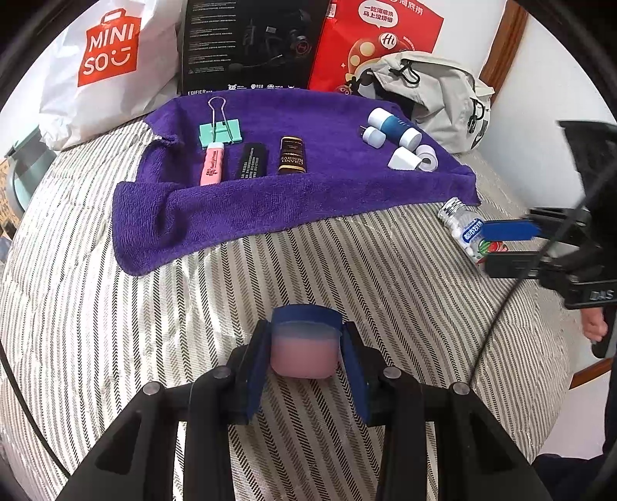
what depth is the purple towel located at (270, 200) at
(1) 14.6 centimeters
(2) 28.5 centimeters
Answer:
1
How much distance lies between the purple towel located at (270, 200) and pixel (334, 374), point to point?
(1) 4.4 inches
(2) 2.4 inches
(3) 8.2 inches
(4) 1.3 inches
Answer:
1
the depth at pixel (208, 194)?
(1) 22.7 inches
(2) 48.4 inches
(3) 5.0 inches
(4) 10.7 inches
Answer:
3
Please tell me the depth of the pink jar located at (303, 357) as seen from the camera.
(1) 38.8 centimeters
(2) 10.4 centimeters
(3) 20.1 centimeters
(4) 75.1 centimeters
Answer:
2
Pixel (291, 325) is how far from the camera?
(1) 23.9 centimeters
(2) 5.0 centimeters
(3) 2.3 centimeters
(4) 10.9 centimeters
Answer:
4
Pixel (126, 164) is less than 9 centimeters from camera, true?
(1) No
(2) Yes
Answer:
1
